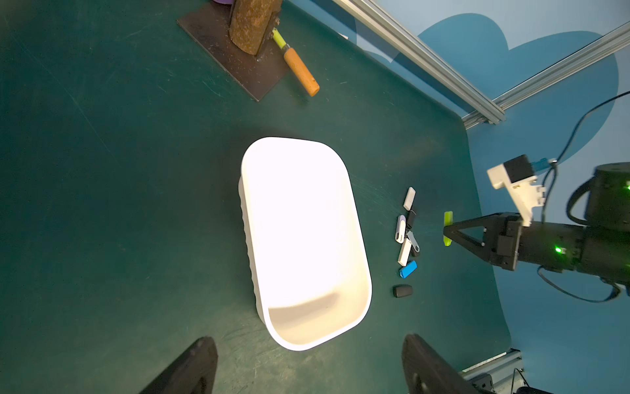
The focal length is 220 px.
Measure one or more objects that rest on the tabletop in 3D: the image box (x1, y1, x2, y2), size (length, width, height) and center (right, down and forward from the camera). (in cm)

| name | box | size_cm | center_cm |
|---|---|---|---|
| white plastic bin | [239, 137, 372, 350] | [23.2, 16.3, 6.5] | [-1.9, 5.1, 30.0] |

